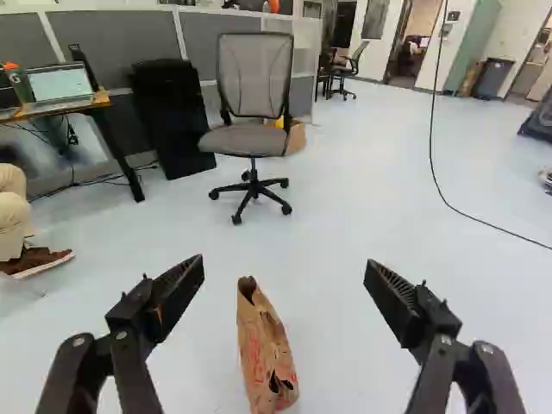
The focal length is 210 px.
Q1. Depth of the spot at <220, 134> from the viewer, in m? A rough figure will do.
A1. That's 1.06 m.

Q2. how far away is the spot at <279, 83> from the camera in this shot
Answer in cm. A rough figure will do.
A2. Somewhere near 107 cm.

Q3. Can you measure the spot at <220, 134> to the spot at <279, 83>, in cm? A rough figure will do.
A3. 41 cm or so.

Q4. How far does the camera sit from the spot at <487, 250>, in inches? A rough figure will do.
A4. The depth is 50 in.

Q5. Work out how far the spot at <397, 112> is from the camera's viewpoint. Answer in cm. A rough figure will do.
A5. Approximately 378 cm.

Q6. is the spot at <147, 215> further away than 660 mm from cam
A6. Yep

